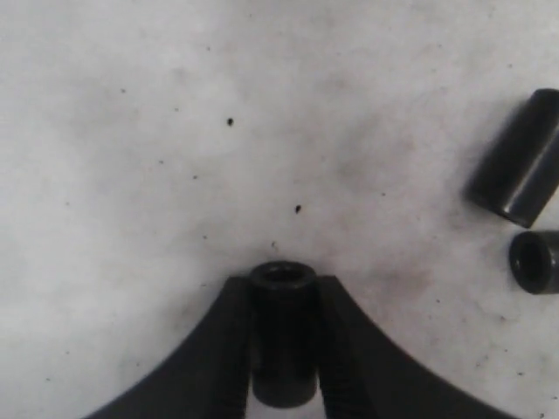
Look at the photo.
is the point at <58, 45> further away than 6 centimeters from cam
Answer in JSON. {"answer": true}
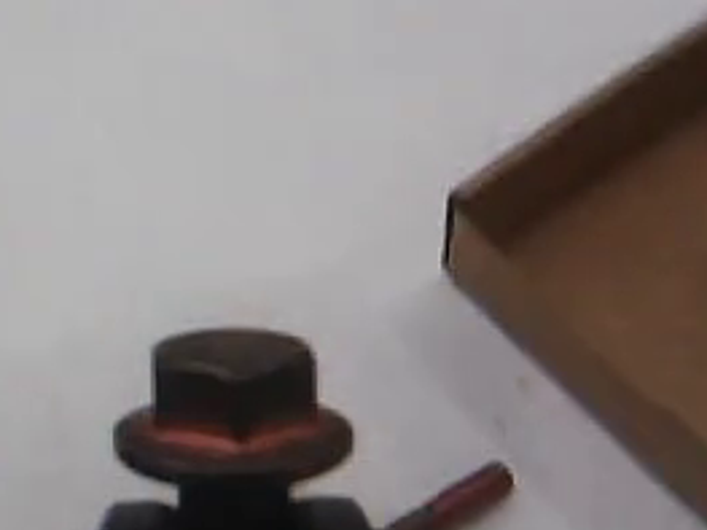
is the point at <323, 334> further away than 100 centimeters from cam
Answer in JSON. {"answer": false}
